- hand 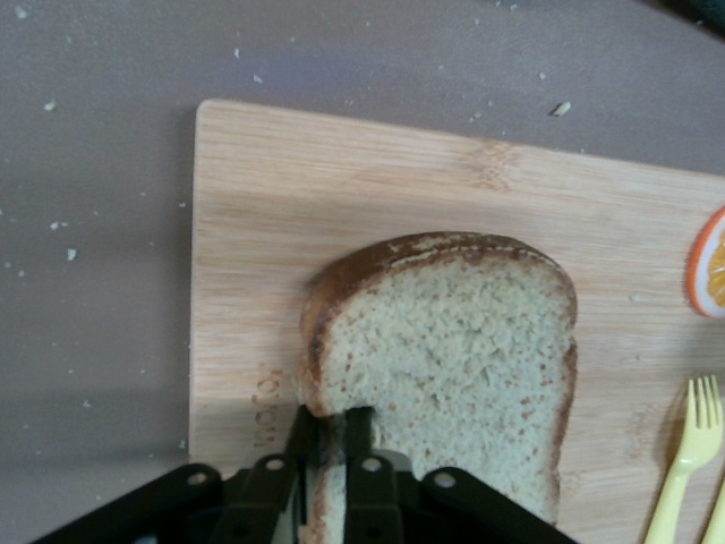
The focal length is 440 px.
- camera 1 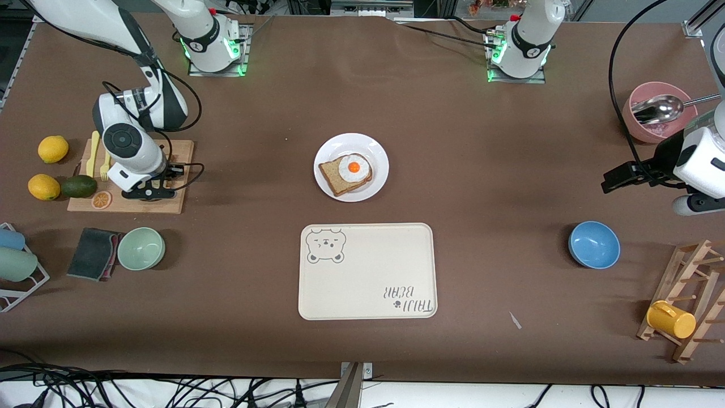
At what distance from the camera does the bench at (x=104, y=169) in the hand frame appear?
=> Roughly 13.6 cm from the viewpoint.
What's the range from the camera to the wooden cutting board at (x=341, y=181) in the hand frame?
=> Approximately 14.4 cm.
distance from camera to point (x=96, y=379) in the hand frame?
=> Roughly 15.5 cm.
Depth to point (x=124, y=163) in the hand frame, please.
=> The depth is 13.7 cm.
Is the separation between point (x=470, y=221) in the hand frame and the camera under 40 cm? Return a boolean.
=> true
